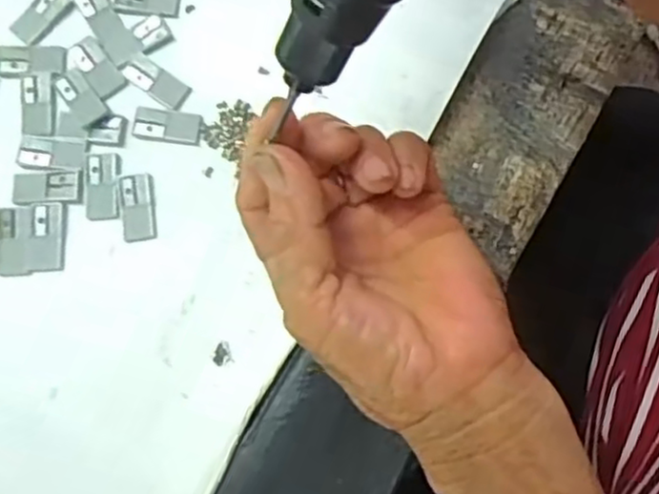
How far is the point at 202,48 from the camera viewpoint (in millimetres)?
312

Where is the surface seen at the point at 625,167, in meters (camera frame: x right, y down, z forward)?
(0.322, -0.087, 0.744)

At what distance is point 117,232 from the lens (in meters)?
0.30

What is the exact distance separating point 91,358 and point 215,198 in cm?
8.1

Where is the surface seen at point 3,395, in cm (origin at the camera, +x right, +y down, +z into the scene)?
(-12.9, 5.9, 29.2)

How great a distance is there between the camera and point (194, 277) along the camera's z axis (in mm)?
295

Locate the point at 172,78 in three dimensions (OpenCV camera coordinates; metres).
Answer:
(-0.068, -0.073, 0.309)

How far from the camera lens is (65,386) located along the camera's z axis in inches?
11.43

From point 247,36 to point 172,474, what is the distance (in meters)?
0.18

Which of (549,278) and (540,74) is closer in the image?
(540,74)

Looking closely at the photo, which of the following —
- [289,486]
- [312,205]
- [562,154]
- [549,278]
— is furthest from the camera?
[549,278]

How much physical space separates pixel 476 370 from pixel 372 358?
0.03m

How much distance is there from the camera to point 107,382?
29.0 centimetres

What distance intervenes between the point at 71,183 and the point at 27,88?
4.9 centimetres

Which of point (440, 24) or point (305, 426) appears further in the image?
point (440, 24)

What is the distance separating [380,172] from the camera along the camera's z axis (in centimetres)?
22.2

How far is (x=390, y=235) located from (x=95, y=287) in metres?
0.13

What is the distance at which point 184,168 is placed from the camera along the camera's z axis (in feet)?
0.99

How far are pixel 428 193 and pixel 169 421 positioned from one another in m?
0.13

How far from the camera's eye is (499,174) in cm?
29.5

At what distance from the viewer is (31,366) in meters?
0.29

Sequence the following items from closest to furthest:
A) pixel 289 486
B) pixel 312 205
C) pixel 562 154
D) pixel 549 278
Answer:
pixel 312 205, pixel 289 486, pixel 562 154, pixel 549 278

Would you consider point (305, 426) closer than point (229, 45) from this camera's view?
Yes
